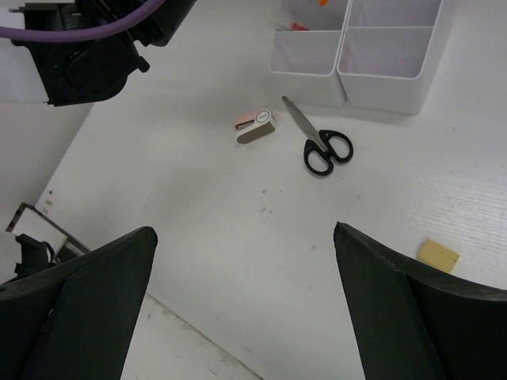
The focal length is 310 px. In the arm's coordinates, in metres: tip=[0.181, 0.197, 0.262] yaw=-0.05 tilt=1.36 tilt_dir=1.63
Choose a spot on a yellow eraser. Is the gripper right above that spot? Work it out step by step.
Yellow eraser: at (433, 253)
Spot straight below the gripper: (349, 296)
Error right in the picture ≈ 0.091 m
Error up in the picture ≈ 0.033 m
Picture right, in the arm's axes = (cos(yaw), sin(yaw)) = (cos(-0.05), sin(-0.05)) = (0.999, -0.050)
Picture up, in the arm's axes = (-sin(yaw), cos(yaw)) = (0.050, 0.999)
Move = error right · picture right + error up · picture up = 0.091 · (0.999, -0.050) + 0.033 · (0.050, 0.999) = (0.093, 0.028) m
New position = tip + move = (0.181, 0.197) + (0.093, 0.028) = (0.274, 0.225) m
Length of the move = √(0.093² + 0.028²) = 0.097 m
Lined up (within 0.02 m)? 0.097 ≥ 0.02, so no
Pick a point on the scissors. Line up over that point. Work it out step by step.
Scissors: at (318, 144)
Spot straight below the gripper: (349, 296)
Error right in the picture ≈ -0.013 m
Error up in the picture ≈ 0.197 m
Picture right, in the arm's axes = (cos(yaw), sin(yaw)) = (cos(-0.05), sin(-0.05)) = (0.999, -0.050)
Picture up, in the arm's axes = (-sin(yaw), cos(yaw)) = (0.050, 0.999)
Move = error right · picture right + error up · picture up = -0.013 · (0.999, -0.050) + 0.197 · (0.050, 0.999) = (-0.003, 0.197) m
New position = tip + move = (0.181, 0.197) + (-0.003, 0.197) = (0.178, 0.394) m
Length of the move = √((-0.003)² + 0.197²) = 0.197 m
Already lined up (within 0.02 m)? 0.197 ≥ 0.02, so no
